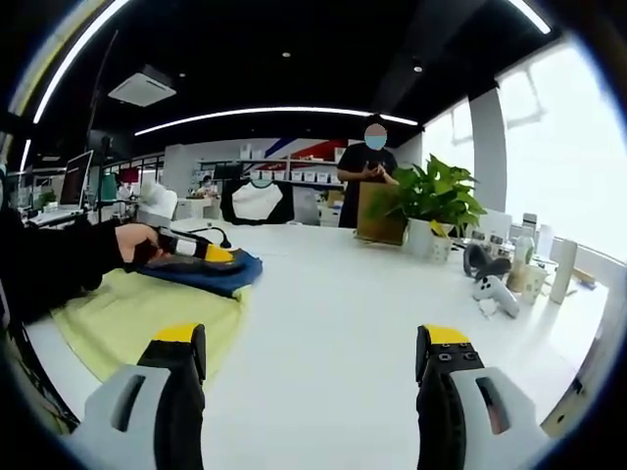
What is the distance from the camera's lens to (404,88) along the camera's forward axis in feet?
7.88

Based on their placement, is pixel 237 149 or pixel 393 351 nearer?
pixel 393 351

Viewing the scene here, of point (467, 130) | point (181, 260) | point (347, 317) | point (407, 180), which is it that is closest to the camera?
point (347, 317)

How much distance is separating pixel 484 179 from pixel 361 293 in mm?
2584

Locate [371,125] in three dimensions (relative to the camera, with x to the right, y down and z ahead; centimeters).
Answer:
(51.1, -92.1, 153.3)

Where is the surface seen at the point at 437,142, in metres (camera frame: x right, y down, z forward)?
(2.302, -1.681, 3.005)

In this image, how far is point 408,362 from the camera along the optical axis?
18.5 centimetres

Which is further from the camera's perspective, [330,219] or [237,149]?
[237,149]

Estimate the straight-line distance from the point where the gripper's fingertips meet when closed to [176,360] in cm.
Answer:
9.5

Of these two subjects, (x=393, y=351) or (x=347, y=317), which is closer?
(x=393, y=351)

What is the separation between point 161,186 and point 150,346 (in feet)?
0.96

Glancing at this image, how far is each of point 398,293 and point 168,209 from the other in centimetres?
44.5

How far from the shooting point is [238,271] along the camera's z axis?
389mm

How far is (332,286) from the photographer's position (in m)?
0.40

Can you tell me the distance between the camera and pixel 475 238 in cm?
53.8

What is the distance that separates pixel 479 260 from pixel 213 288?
681 millimetres

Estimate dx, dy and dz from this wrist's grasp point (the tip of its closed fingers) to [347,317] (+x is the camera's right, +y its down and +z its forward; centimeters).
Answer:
(4.2, 6.9, 15.9)

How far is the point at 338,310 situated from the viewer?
0.31 meters

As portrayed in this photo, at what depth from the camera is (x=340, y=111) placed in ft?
11.04

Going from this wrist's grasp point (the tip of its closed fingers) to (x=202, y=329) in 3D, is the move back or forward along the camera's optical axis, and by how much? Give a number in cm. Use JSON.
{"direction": "back", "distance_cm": 2.8}

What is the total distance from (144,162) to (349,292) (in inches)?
299.48

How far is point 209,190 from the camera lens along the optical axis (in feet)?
13.32

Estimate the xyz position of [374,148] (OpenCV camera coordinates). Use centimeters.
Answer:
(53.4, -72.7, 158.7)

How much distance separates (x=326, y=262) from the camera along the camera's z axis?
1.775 feet

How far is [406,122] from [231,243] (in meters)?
4.12

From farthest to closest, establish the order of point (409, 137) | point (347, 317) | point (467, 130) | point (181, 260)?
1. point (409, 137)
2. point (467, 130)
3. point (181, 260)
4. point (347, 317)

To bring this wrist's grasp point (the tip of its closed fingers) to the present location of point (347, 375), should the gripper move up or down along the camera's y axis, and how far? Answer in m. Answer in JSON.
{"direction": "down", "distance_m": 0.089}
